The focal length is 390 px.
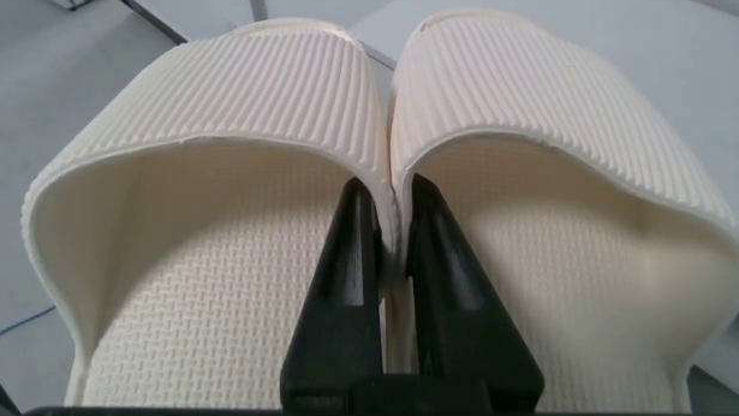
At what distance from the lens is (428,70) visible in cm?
13.9

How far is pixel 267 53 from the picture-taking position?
0.143 metres

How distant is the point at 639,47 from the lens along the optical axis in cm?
39.7

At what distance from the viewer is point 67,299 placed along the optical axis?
11.3 cm

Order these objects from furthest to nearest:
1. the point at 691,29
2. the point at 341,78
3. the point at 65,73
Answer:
the point at 65,73
the point at 691,29
the point at 341,78

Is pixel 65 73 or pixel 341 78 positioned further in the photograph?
pixel 65 73

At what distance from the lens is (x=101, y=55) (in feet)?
5.215

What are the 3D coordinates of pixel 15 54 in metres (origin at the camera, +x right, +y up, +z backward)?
(-1.456, 0.629, -1.576)

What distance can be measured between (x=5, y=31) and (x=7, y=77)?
0.274 meters

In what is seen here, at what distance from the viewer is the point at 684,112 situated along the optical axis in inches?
13.83

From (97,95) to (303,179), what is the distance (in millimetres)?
1755

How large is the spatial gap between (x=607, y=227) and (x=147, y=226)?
0.166m

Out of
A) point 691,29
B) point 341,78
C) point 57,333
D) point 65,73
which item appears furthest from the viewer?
point 65,73

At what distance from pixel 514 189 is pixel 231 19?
1.296m

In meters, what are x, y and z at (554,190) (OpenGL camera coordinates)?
(0.068, 0.006, -0.147)

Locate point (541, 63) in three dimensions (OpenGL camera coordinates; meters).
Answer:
(0.061, 0.052, -0.141)

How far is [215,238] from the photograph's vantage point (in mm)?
137

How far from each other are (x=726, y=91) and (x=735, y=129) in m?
0.049

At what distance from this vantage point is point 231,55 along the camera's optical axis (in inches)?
5.60

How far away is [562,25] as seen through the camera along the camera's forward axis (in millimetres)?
412

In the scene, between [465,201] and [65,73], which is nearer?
[465,201]

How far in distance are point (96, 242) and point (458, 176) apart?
4.86 inches

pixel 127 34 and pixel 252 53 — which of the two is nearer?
pixel 252 53
